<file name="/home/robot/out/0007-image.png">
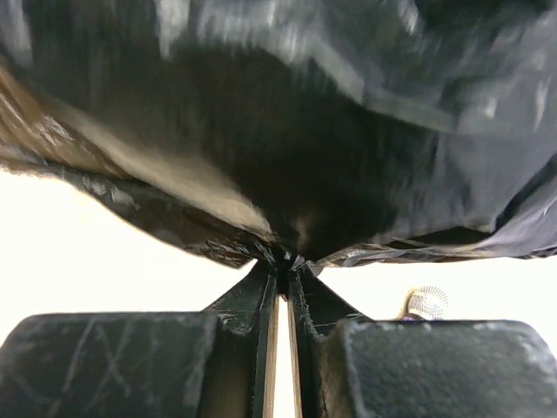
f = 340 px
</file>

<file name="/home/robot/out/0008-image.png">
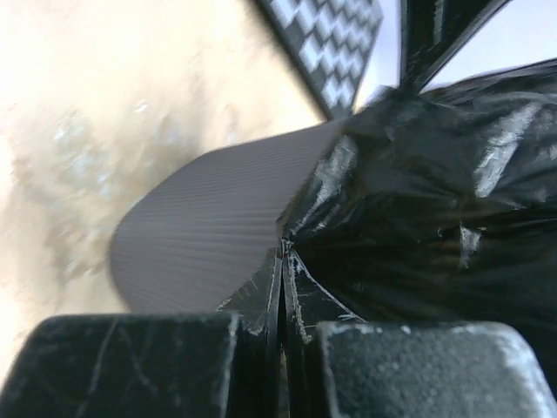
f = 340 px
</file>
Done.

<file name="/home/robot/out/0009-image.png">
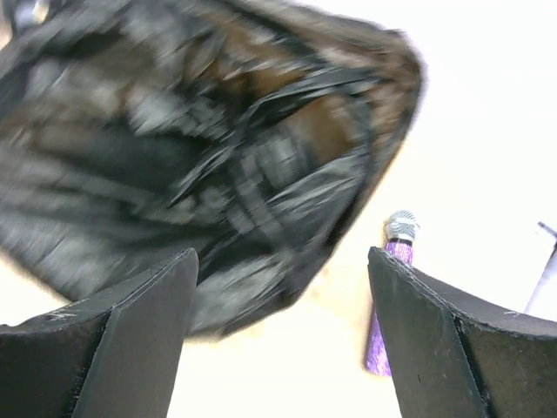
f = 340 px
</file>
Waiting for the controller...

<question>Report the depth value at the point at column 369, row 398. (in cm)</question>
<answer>46.7</answer>
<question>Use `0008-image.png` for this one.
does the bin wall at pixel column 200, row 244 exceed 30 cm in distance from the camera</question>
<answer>No</answer>
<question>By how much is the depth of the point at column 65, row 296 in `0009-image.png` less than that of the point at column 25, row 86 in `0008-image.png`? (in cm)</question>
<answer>3.7</answer>
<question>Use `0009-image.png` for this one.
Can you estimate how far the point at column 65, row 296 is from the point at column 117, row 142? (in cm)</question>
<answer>11.1</answer>
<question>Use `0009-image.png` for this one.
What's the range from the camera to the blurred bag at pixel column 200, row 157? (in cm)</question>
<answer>24.8</answer>
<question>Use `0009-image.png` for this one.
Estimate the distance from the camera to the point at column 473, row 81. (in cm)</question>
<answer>50.9</answer>
